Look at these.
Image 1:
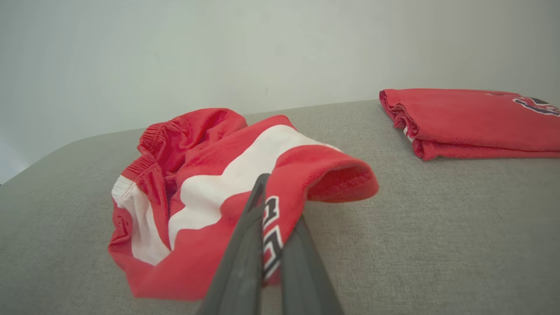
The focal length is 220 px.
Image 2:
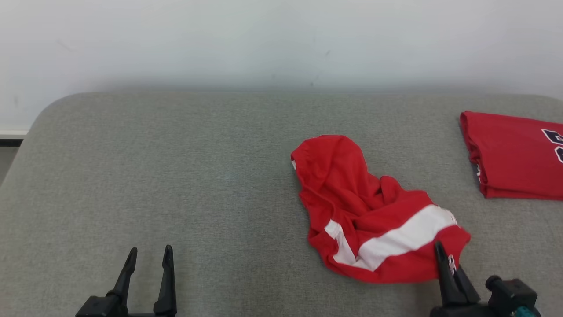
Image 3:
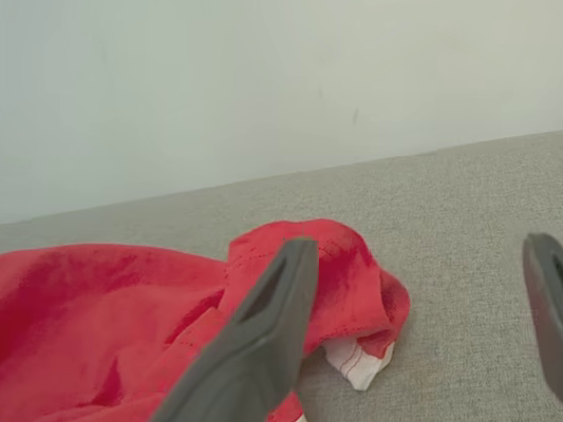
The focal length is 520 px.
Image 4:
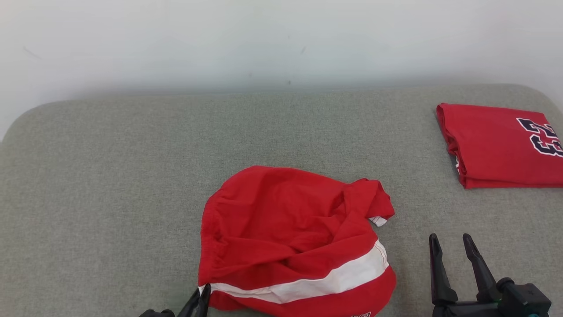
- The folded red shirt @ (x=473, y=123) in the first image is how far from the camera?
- approximately 225 millimetres
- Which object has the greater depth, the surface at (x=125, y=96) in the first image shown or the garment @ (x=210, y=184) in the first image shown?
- the surface at (x=125, y=96) in the first image shown
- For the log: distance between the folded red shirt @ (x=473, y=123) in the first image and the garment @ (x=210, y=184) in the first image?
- approximately 275 millimetres
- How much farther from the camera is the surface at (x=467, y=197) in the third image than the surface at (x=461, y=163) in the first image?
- 124 millimetres
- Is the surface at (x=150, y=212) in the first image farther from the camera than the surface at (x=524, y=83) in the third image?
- no
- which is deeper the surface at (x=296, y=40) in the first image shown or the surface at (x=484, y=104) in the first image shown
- the surface at (x=296, y=40) in the first image shown
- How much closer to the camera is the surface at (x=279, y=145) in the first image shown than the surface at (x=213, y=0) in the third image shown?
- 485 millimetres
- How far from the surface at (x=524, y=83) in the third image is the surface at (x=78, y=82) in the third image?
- approximately 531 millimetres
